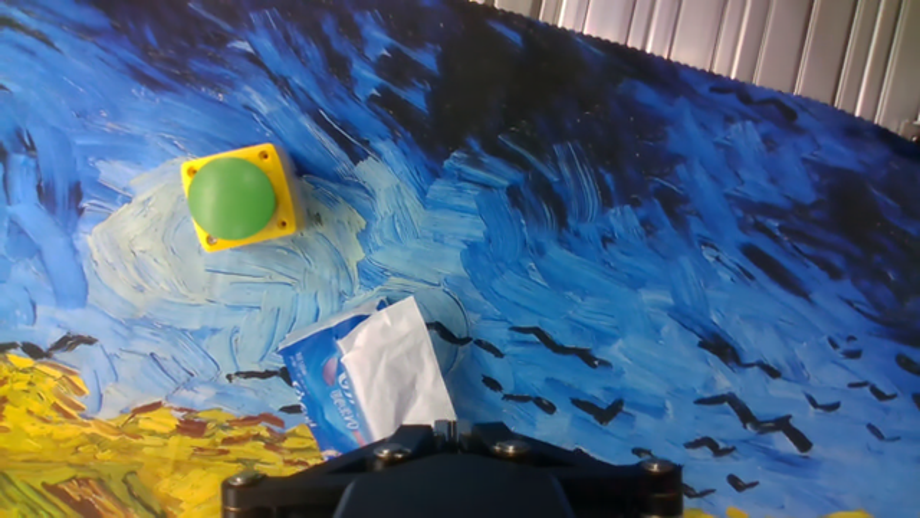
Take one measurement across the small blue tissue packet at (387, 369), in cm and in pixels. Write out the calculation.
Actual size ≈ 11.1 cm
Opposite edges: (301, 397), (434, 354)
Size in pixels = √((434 - 301)² + (397 - 354)²) = 140 px
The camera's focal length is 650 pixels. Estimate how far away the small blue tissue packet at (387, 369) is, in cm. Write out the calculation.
Distance from the camera = focal length · actual size / size in pixels = 650 · 11.1 / 140 = 51.5 cm
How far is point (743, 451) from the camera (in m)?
0.59
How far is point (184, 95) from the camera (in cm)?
53.3
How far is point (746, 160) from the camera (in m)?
0.57
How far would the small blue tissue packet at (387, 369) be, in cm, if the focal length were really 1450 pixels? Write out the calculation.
Distance from the camera = focal length · actual size / size in pixels = 1450 · 11.1 / 140 = 115.0 cm
